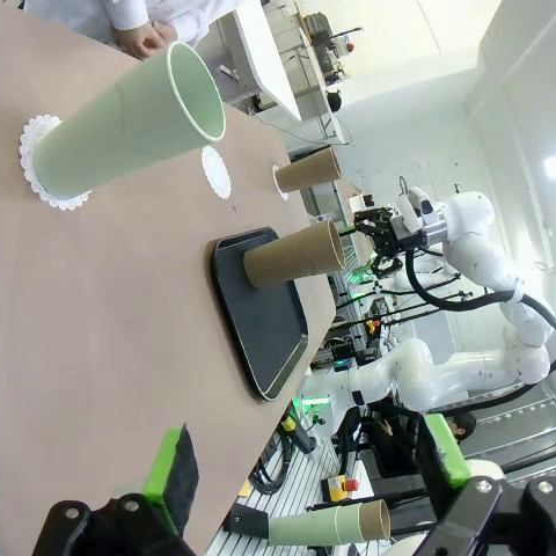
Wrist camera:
| breadth of the tan-brown cup at <312, 251> | 3 inches |
| lens-to-tray at <265, 317> distance | 31 inches |
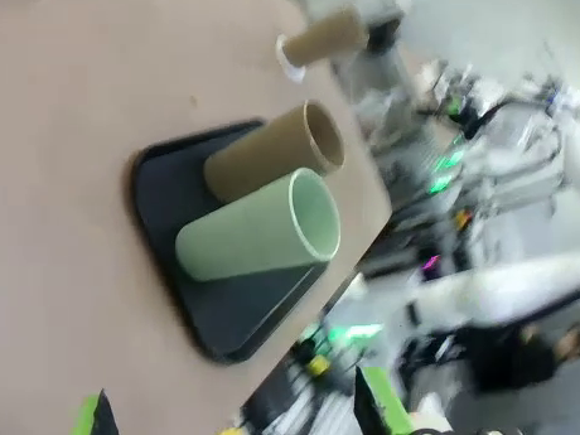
| breadth of the mint cup at <281, 225> | 3 inches |
| lens-to-mint cup at <281, 225> distance | 15 inches |
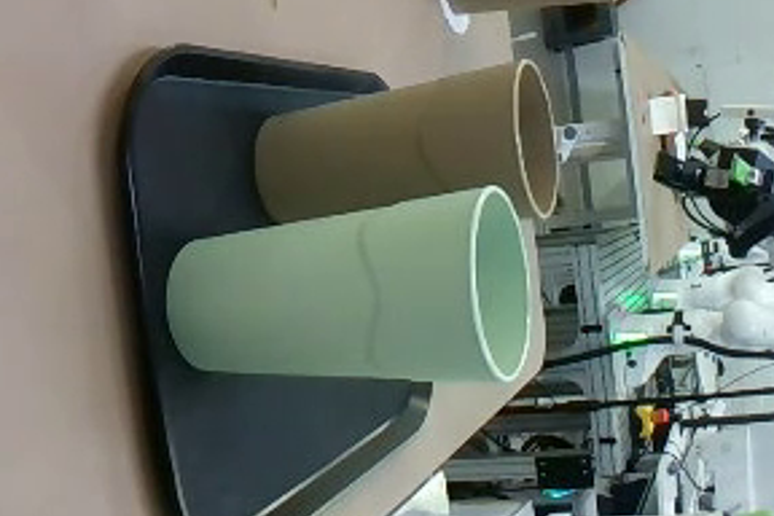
| lens-to-tan-brown cup at <477, 130> distance | 19 inches |
